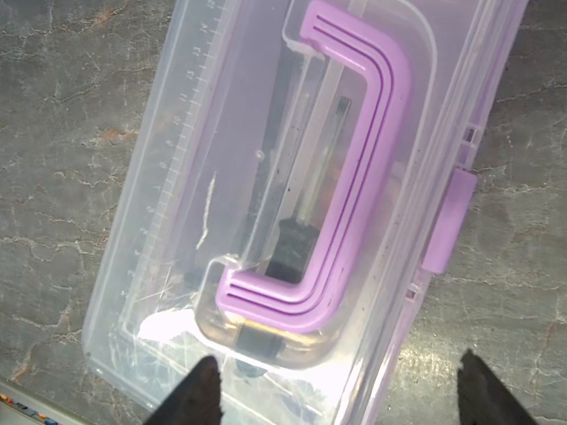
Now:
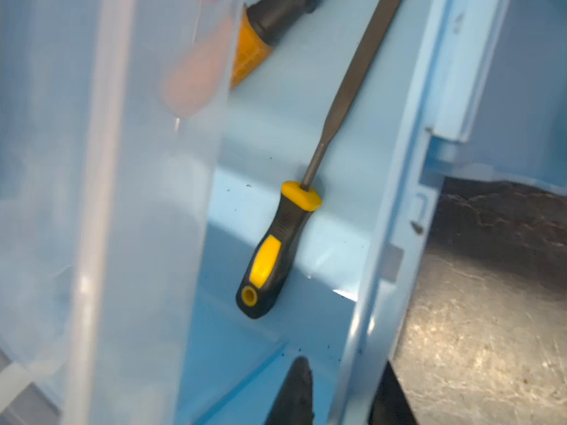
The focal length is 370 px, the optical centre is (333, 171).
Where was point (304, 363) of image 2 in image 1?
moved
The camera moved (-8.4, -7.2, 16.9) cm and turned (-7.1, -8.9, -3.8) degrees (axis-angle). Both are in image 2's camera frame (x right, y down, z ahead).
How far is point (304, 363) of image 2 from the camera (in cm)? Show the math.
Same point in image 1: it moved, so can't triangulate
Depth by eye ≈ 9.2 cm
